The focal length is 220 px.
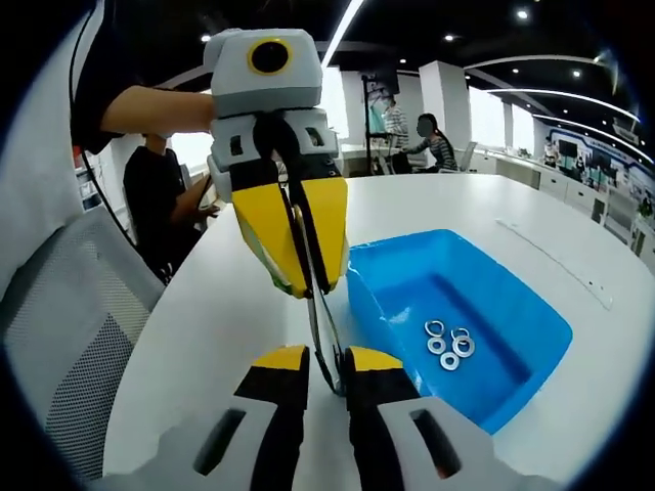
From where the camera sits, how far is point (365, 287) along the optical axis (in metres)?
0.135

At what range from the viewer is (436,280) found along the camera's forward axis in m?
0.204

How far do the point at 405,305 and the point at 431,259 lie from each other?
0.058m

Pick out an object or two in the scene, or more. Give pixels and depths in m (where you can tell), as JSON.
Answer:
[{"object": "table", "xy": [220, 307], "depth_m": 0.203}, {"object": "tweezers", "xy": [316, 327]}, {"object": "container", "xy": [394, 298], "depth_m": 0.192}]

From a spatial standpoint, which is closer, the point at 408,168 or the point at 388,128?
the point at 388,128

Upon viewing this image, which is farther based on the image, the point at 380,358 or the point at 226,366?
the point at 226,366

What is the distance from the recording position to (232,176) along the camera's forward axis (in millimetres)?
89

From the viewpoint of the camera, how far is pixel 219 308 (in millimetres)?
201

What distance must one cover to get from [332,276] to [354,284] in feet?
0.281

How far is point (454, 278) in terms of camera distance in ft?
0.621

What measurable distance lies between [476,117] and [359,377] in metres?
5.527

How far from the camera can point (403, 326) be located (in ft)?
0.532

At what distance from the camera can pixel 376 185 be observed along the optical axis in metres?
0.589

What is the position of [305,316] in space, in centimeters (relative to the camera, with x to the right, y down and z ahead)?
(-2.1, 6.0, 18.7)

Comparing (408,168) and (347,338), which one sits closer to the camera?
(347,338)

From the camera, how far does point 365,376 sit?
0.076m

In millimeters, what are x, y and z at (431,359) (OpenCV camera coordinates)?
(74, 80, 130)

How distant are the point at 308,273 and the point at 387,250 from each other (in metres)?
0.127
